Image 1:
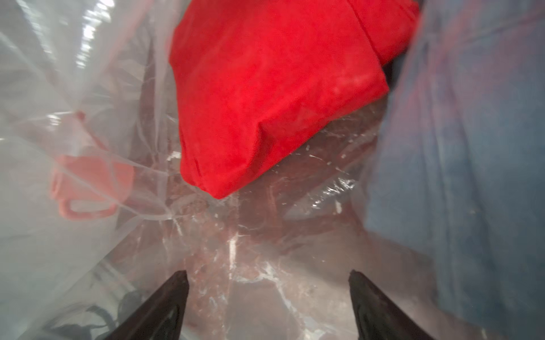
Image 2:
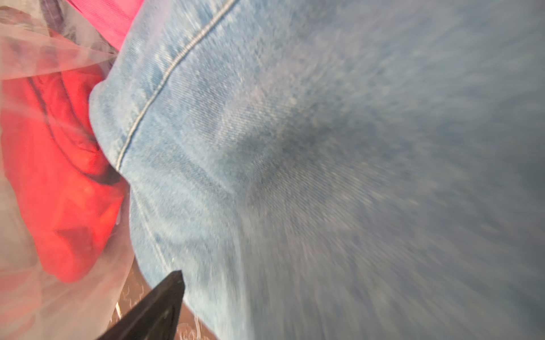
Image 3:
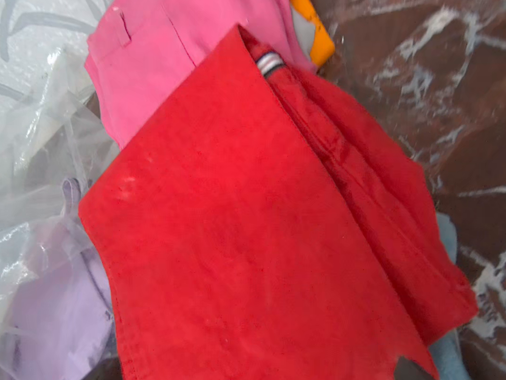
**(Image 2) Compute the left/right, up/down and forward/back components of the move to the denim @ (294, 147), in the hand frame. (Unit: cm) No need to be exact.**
1 right, then 6 up, then 3 forward

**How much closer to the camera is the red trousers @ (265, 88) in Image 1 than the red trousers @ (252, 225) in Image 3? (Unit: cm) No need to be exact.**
6

